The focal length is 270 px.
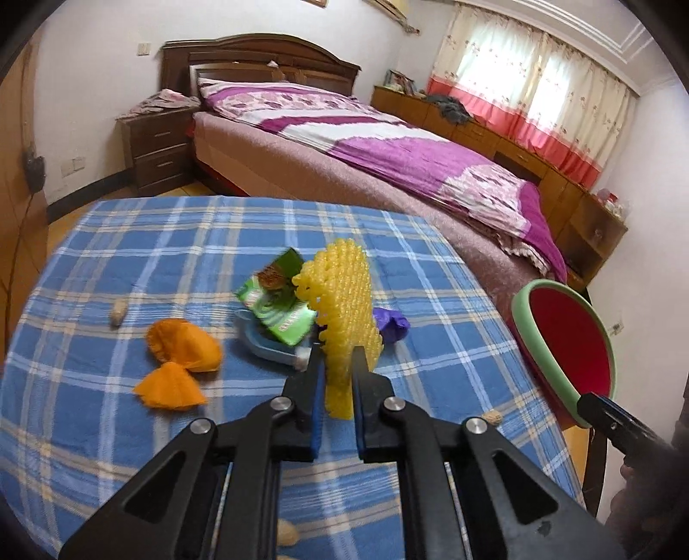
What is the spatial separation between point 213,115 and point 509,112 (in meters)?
3.07

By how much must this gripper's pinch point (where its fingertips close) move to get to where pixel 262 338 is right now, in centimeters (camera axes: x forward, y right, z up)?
(5.6, -5.8, -0.5)

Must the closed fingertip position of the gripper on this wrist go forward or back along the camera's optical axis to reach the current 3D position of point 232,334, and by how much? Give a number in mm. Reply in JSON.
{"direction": "forward", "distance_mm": 64}

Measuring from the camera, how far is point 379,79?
2.65 metres

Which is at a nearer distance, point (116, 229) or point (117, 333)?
point (117, 333)

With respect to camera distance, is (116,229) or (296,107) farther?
(296,107)

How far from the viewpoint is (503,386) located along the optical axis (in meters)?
0.21

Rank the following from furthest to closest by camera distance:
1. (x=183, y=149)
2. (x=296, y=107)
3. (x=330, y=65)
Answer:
1. (x=330, y=65)
2. (x=296, y=107)
3. (x=183, y=149)

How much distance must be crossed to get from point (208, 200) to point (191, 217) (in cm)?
4.6

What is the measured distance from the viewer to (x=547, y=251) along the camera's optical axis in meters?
0.58

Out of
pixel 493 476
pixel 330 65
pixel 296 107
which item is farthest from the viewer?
pixel 330 65

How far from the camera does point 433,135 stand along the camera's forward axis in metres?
1.83

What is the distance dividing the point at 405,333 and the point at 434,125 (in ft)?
10.36

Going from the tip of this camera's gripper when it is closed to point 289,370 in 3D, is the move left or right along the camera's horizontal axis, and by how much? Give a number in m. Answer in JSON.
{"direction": "left", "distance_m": 0.038}

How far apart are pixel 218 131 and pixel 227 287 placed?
1.27 meters

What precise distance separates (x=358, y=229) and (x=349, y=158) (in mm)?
619

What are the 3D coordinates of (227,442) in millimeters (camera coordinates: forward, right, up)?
(61, -33, -45)

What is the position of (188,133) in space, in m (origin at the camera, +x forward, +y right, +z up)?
(1.185, -0.906, 0.897)

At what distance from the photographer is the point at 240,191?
1166mm

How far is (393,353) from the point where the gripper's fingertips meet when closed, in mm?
103

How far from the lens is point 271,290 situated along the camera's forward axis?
8.18 inches

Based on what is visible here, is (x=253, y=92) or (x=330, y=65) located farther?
(x=330, y=65)

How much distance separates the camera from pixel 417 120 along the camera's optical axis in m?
2.62

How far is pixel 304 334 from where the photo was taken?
19.5 cm

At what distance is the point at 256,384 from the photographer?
0.17 meters

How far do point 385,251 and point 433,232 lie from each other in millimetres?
133

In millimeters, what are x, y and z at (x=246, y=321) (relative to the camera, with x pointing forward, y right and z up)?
(190, -71, -28)
